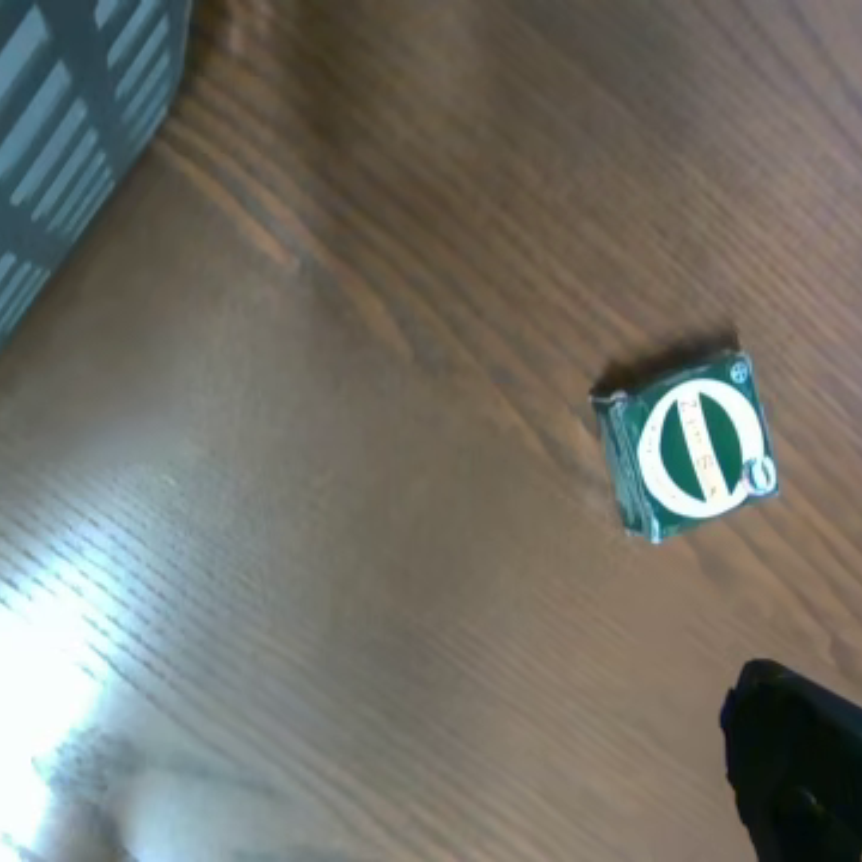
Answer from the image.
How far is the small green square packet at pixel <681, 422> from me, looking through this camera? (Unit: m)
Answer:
0.315
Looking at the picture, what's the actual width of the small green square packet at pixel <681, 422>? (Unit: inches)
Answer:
2.6
